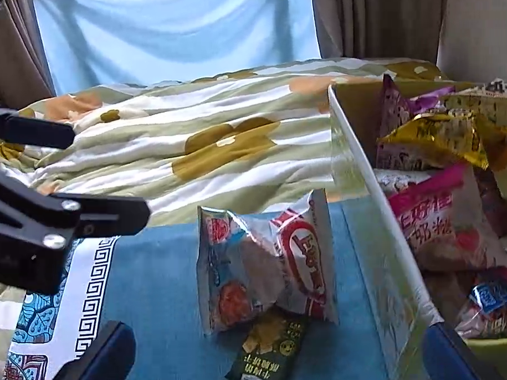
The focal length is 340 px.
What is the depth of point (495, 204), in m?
0.27
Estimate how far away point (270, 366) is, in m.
0.27
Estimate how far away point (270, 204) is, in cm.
66.6
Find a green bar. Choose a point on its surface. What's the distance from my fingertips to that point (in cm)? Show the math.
Where the fingertips would meet: at (279, 322), depth ≈ 12.9 cm
Green bar: at (262, 364), depth ≈ 27.0 cm
Forward = object depth − fingertip depth = 27.0 − 12.9 = 14.1 cm
Right of the fingertips ≈ -1.3 cm
Down from the fingertips ≈ 7.7 cm
Distance = √(forward² + right² + down²) = √(14.1² + (-1.3)² + 7.7²) = 16.1 cm
